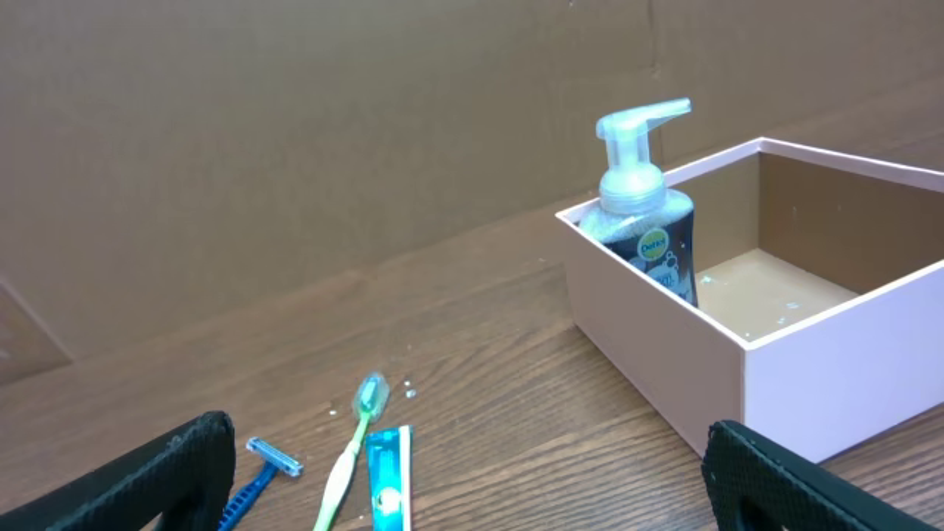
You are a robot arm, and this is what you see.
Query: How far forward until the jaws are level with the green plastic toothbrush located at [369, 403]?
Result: 21.5 centimeters
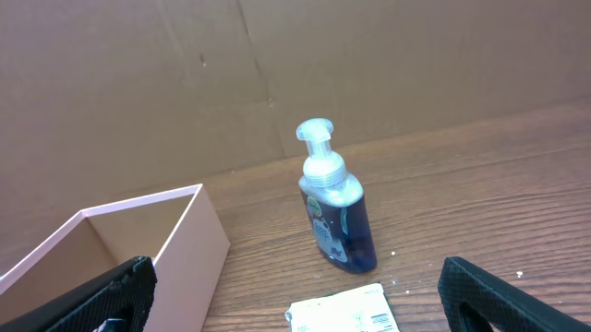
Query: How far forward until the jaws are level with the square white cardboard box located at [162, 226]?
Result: 26.9 centimeters
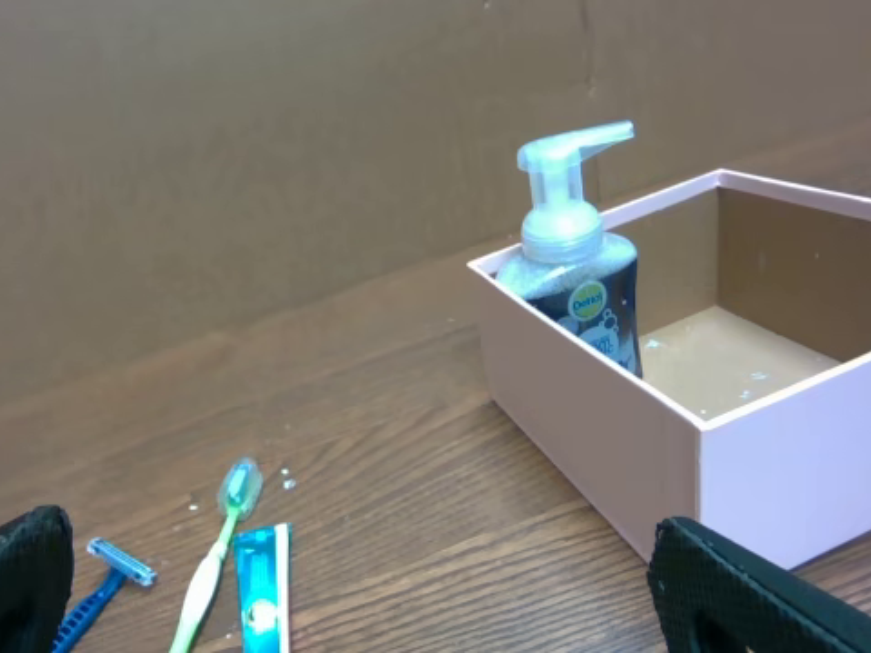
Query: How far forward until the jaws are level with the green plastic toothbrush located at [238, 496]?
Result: 21.4 centimeters
